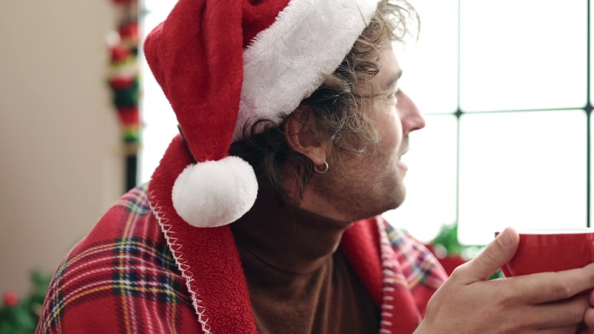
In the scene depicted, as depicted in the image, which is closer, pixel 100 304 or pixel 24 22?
pixel 100 304

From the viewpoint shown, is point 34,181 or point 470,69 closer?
point 470,69

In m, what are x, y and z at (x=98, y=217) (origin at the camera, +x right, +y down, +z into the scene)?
(-0.68, 0.18, 2.58)

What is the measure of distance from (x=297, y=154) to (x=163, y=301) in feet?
0.97

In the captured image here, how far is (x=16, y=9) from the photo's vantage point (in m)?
2.72

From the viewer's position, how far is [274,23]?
40.1 inches

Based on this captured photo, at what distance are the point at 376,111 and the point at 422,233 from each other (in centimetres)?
131

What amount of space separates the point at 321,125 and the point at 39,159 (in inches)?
71.5

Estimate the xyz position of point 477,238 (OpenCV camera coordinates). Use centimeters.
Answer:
(57, 22, 229)

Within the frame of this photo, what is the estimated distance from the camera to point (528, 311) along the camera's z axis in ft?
2.67

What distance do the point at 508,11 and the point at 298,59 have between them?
54.2 inches

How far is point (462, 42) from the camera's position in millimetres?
2274

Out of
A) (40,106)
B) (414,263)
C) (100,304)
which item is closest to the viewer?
(100,304)

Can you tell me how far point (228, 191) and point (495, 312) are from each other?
36 centimetres

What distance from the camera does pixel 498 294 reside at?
0.82 meters

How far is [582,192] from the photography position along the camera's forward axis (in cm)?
212

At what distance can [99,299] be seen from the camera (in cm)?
97

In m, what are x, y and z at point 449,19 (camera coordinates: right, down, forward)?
(0.48, -0.46, 2.29)

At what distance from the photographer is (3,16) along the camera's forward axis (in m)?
2.74

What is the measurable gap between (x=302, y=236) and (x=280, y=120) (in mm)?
183

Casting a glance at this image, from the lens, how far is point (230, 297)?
1.01 meters

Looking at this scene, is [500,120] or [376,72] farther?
[500,120]

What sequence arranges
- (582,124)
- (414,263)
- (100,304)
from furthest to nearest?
(582,124) > (414,263) > (100,304)
